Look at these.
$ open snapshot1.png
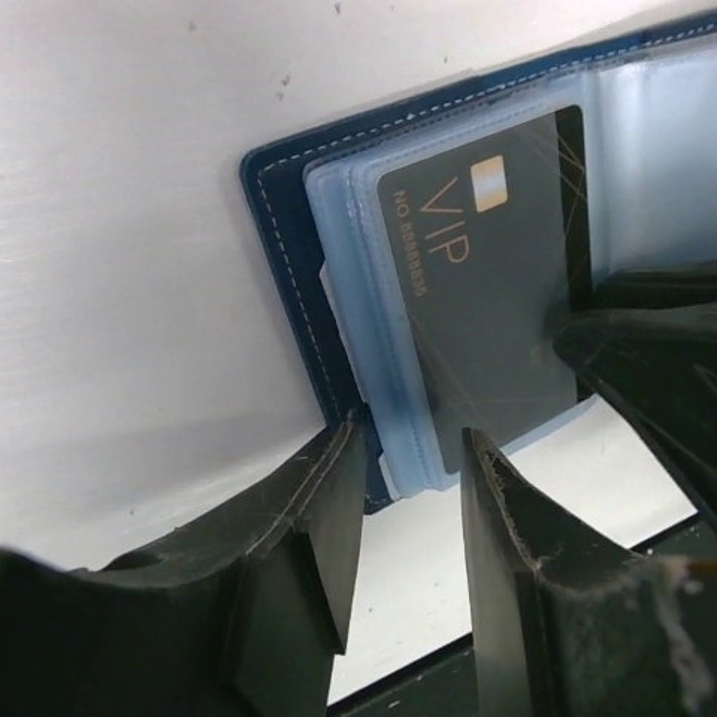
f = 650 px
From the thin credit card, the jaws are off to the left as seen in the photo.
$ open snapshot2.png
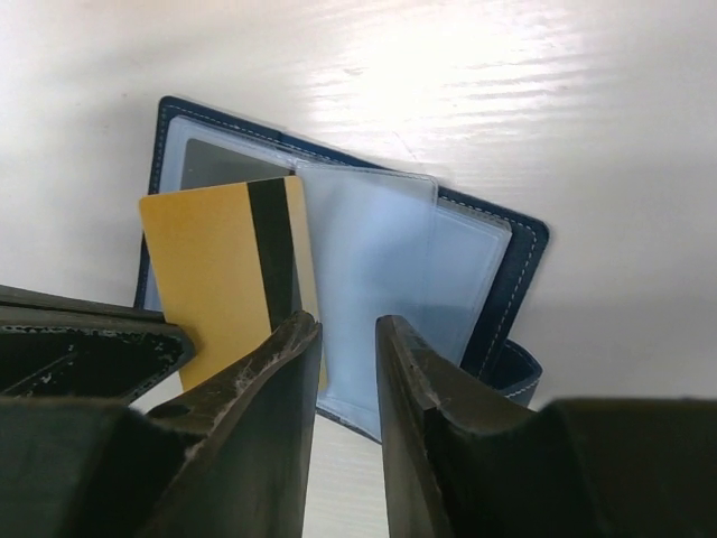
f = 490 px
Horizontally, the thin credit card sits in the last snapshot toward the left.
